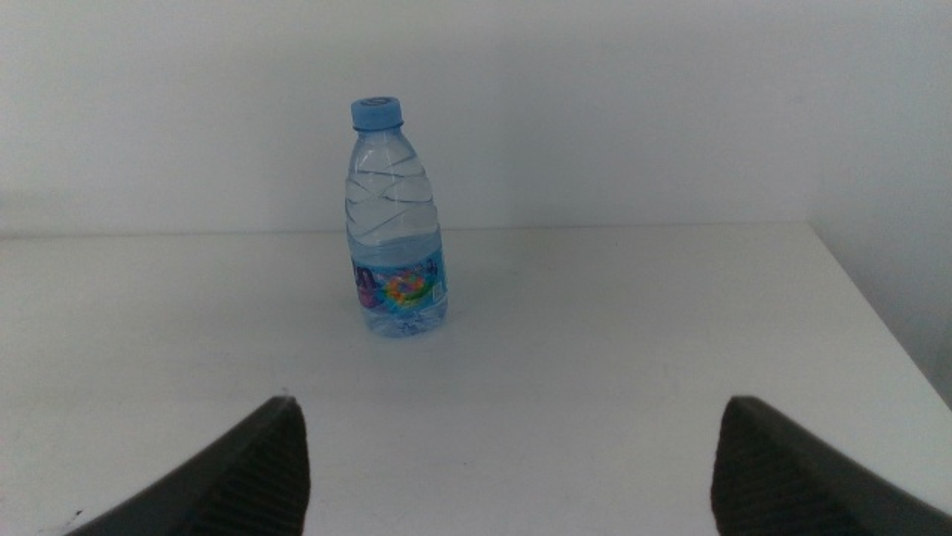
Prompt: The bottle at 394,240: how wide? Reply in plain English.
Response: I'd put it at 6.1 centimeters.

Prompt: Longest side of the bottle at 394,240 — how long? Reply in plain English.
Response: close to 16.4 centimeters

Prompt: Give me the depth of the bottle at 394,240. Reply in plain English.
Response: Estimated at 45.1 centimeters.

